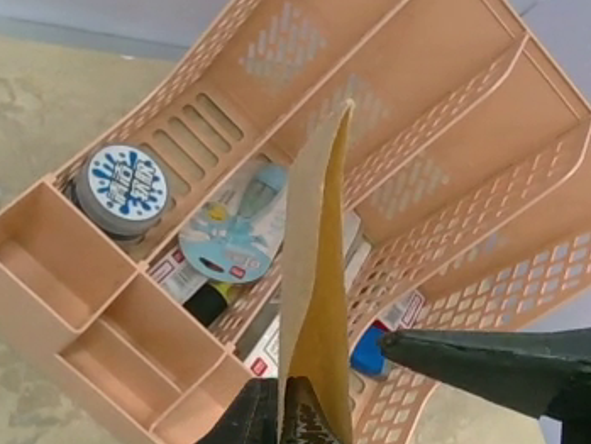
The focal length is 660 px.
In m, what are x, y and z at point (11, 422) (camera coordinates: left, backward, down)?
(0.189, -0.430, 0.133)

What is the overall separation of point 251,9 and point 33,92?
0.625 ft

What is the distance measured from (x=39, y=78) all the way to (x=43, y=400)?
0.27 meters

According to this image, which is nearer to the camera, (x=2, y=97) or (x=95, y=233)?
(x=95, y=233)

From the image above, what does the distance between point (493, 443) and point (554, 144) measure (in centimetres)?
34.4

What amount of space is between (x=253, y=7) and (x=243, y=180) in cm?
14.7

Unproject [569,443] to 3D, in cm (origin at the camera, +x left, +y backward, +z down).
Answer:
(-8.7, -20.0, 7.0)

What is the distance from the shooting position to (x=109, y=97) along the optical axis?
0.59m

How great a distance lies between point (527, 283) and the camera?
55.0 centimetres

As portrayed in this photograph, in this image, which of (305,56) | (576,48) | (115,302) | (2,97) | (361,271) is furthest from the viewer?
(576,48)

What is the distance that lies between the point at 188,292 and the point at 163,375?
9.8 centimetres

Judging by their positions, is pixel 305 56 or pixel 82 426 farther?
pixel 305 56

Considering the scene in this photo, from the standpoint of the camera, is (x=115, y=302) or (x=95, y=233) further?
(x=115, y=302)

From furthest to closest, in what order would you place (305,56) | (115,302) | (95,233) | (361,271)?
1. (361,271)
2. (305,56)
3. (115,302)
4. (95,233)

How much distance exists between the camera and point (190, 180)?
59.7cm

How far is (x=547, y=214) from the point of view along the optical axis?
1.836 feet

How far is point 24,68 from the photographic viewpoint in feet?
1.82

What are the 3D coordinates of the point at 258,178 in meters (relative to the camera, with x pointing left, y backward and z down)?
(0.033, -0.608, -0.038)

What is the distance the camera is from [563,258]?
53.6cm

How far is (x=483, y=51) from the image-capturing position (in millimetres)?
507

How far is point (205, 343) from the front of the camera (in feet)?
1.47

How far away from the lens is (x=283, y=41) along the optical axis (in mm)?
590

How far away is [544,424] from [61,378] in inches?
22.03
